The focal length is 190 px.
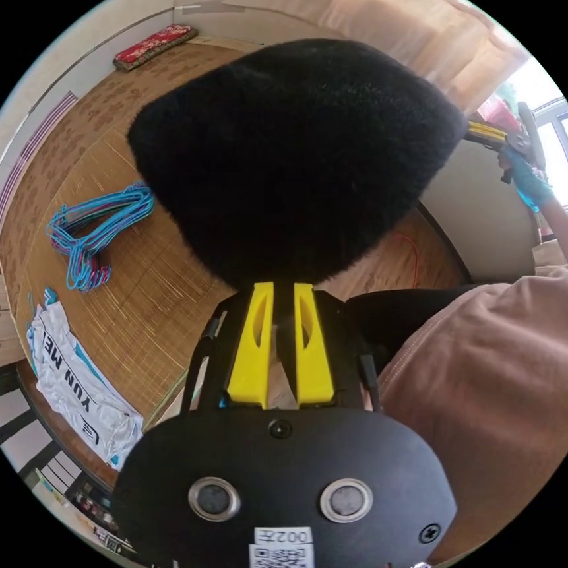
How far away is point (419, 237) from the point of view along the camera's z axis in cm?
125.2

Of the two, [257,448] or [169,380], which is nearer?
[257,448]

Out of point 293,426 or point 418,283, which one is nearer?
point 293,426

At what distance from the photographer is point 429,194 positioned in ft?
3.588

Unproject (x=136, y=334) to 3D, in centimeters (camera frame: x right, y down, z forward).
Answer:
(-43.6, 14.8, 43.8)

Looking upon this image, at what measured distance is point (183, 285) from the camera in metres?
0.472

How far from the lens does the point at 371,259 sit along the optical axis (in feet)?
3.737

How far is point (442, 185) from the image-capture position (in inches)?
37.90

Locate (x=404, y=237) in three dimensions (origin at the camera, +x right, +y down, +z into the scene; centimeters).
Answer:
(90.9, -35.4, 121.6)

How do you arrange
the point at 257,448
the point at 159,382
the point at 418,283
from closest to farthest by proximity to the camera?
the point at 257,448 < the point at 159,382 < the point at 418,283

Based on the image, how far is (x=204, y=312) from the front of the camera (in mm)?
478

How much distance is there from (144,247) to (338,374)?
0.598m

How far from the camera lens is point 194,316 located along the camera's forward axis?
47.2 cm

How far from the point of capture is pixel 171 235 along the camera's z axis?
0.471 meters

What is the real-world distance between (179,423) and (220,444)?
0.016 meters

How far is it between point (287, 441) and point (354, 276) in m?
1.160

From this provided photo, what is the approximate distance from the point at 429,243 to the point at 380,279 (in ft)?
2.219

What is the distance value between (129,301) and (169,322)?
0.484ft

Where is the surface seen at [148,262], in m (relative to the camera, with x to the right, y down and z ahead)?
(-0.390, -0.060, 0.455)

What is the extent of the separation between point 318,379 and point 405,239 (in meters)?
1.513

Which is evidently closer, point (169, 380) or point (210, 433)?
point (210, 433)

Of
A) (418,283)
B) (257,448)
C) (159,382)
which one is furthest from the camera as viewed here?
(418,283)

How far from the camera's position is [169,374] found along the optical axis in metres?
0.448
